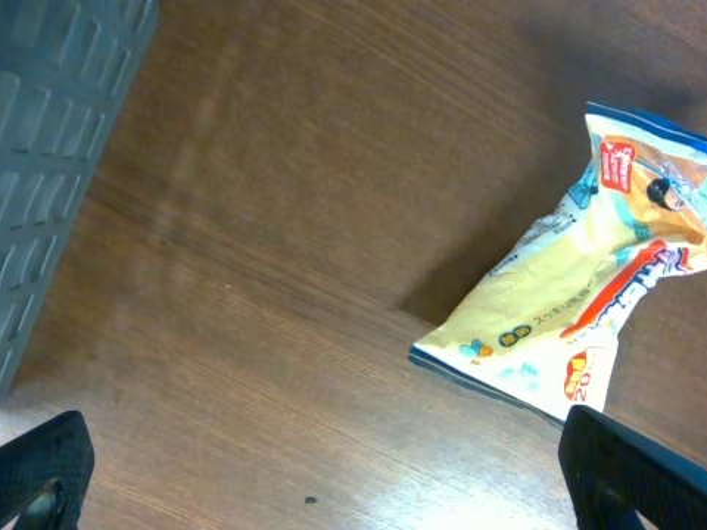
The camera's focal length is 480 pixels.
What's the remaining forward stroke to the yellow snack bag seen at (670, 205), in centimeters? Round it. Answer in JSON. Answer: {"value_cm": 15}
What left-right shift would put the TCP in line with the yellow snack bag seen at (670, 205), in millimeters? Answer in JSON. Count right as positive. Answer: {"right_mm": 169}
